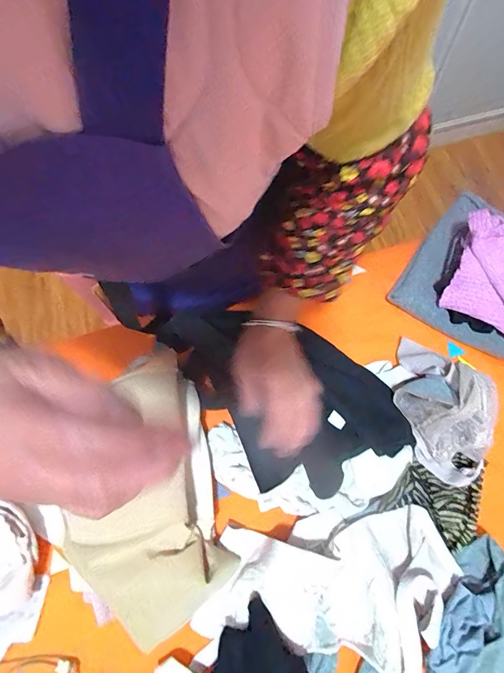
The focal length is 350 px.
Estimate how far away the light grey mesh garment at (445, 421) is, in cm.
48.8
